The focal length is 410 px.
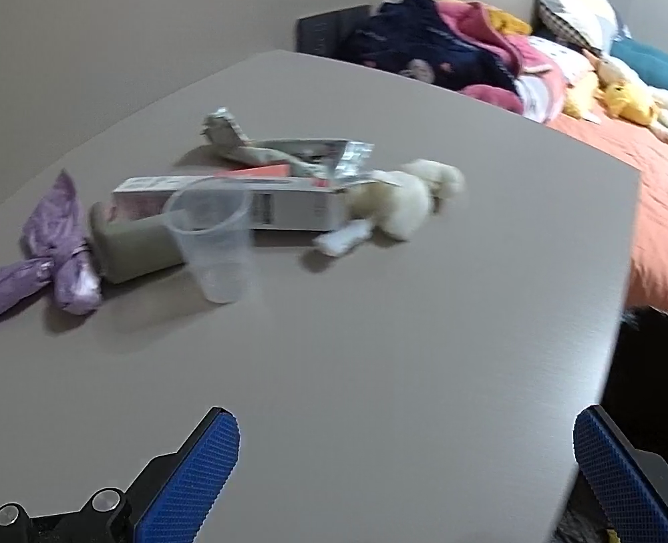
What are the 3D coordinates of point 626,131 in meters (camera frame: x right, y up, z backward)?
(0.900, 0.479, -1.021)

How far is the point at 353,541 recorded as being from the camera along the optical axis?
0.137m

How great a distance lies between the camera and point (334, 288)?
22.6 cm

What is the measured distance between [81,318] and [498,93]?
522 millimetres

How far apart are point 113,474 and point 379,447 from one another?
0.413ft

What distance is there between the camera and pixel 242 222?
0.623ft

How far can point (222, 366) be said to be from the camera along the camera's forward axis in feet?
0.638

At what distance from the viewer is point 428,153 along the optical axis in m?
0.321

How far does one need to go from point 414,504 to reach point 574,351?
12.0 cm

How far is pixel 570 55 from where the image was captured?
4.008 feet

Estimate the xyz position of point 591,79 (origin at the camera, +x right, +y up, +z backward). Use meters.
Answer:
(0.918, 0.757, -1.207)

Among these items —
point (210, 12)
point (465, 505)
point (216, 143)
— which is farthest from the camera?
point (210, 12)

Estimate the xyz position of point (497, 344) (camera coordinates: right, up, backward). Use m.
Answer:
(0.083, -0.037, -0.196)

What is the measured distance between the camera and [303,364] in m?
0.194

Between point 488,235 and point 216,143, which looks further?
point 216,143

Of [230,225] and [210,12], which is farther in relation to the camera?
[210,12]

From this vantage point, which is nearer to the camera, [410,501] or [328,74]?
[410,501]

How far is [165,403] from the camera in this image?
0.593 ft

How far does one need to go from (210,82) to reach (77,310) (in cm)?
35.3

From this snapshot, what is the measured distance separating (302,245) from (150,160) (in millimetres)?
188

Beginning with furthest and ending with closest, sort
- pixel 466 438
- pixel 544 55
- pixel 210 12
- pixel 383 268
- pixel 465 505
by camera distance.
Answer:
pixel 544 55, pixel 210 12, pixel 383 268, pixel 466 438, pixel 465 505

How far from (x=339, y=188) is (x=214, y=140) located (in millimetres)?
141

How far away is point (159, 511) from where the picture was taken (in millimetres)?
69
